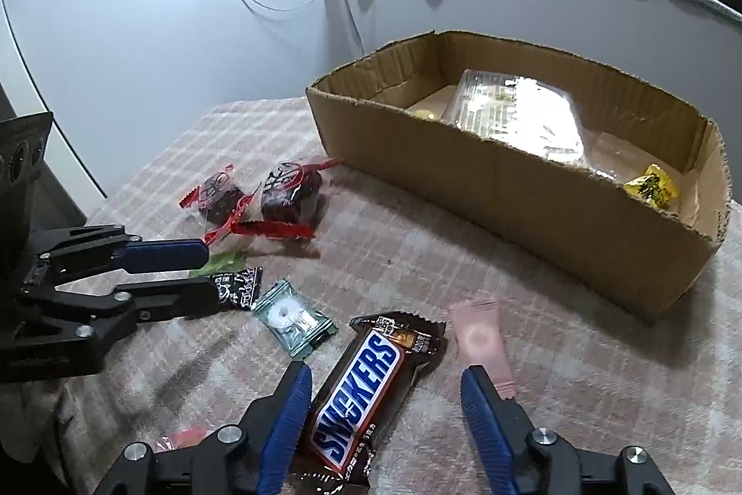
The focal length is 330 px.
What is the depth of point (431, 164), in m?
0.167
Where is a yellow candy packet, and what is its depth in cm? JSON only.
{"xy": [656, 188], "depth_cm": 15.3}
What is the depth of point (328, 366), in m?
0.147
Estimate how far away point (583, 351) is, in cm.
13.0
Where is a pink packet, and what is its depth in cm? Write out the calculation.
Pixel: (475, 318)
Edge pixels: (459, 355), (503, 346)
Size in pixels = sqrt((503 - 459)^2 + (355 - 346)^2) = 45 px
Actual size ≈ 1.9 cm
Depth = focal length * actual size / size in pixels = 330 * 1.9 / 45 = 13.9 cm
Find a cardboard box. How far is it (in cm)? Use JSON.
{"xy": [638, 254], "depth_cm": 10.8}
